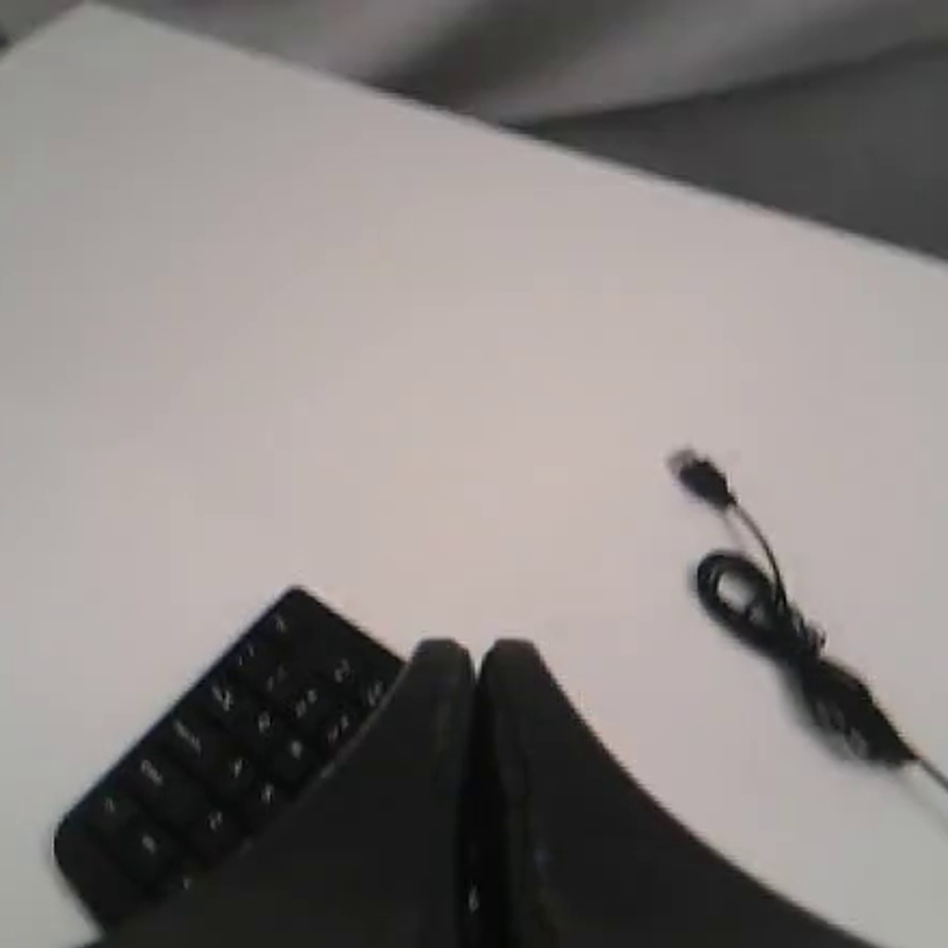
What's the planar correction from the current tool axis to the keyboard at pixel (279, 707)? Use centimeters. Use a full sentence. The sideways and vertical offset from the gripper's axis to the keyboard at pixel (279, 707) is 7.5 cm to the left and 17.1 cm down.
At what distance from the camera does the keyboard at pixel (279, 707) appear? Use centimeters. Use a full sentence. The camera is separated from the keyboard at pixel (279, 707) by 44.3 cm.
